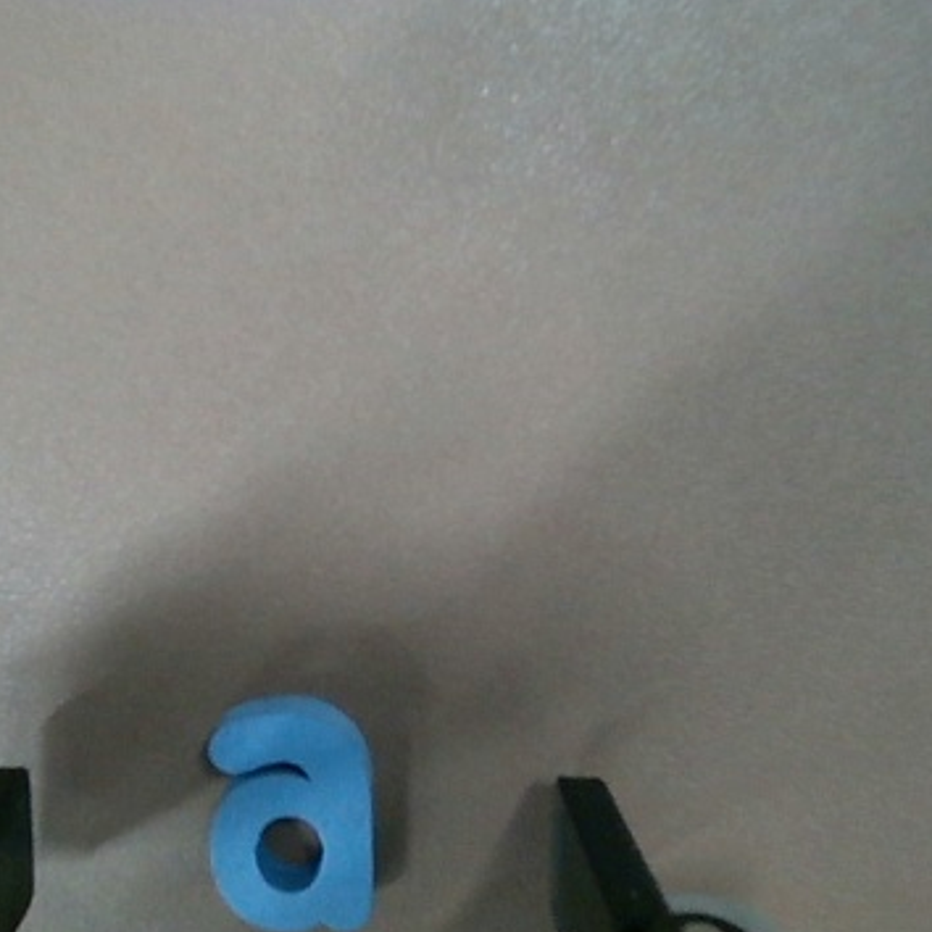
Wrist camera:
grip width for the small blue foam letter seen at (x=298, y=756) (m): 0.023
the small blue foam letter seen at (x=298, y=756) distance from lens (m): 0.146
